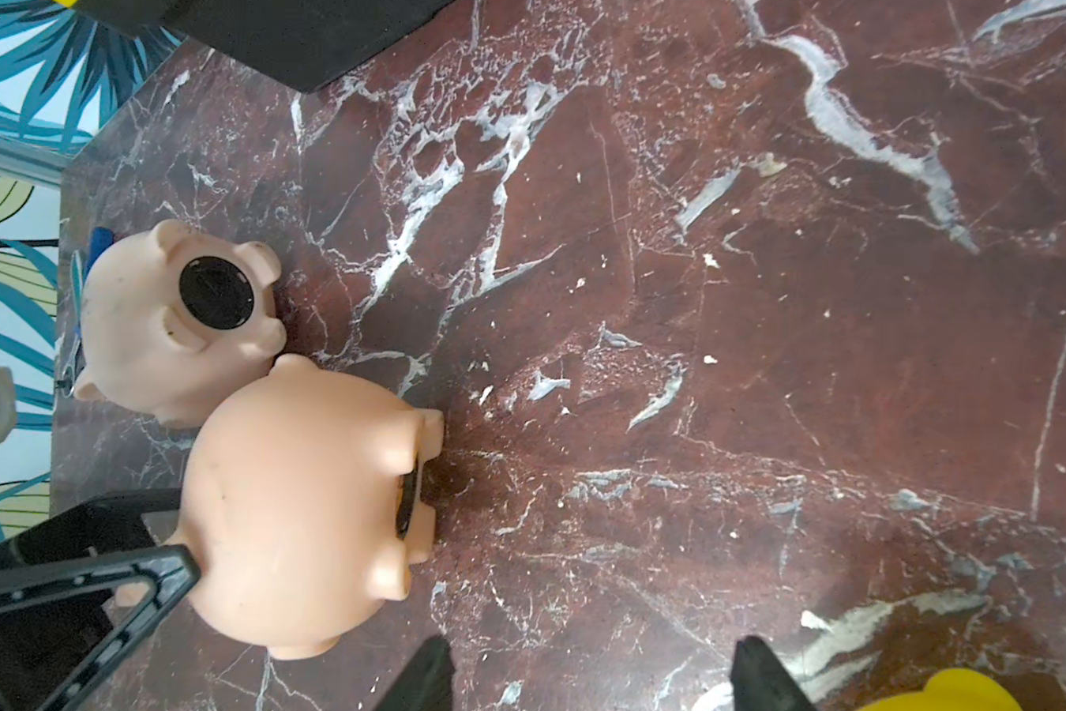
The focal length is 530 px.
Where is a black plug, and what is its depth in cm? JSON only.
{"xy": [217, 293], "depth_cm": 33.8}
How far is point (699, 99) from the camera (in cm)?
24.2
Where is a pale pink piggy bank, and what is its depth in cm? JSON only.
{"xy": [163, 329], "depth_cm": 30.4}
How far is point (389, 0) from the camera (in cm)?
31.5
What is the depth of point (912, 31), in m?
0.20
